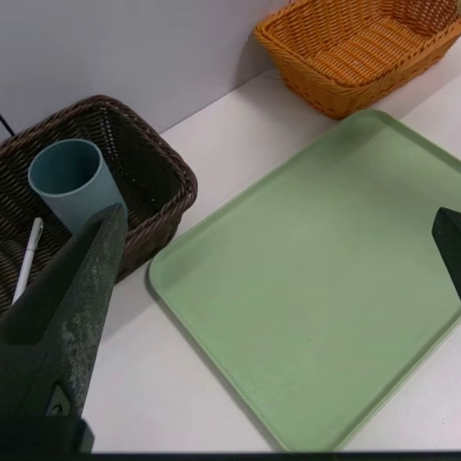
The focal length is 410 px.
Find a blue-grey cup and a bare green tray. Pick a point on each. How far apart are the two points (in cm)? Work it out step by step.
Blue-grey cup: at (66, 170), depth ~ 43.6 cm
Bare green tray: at (303, 283), depth ~ 44.3 cm
Difference in the image plane ~ 27.9 cm
Depth difference = 44.3 - 43.6 = 0.7 cm
Total distance = sqrt(difference in the image plane**2 + depth difference**2) = sqrt(27.9**2 + 0.7**2) = 27.9 cm
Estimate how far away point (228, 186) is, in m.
0.527
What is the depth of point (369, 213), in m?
0.484
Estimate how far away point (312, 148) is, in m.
0.540
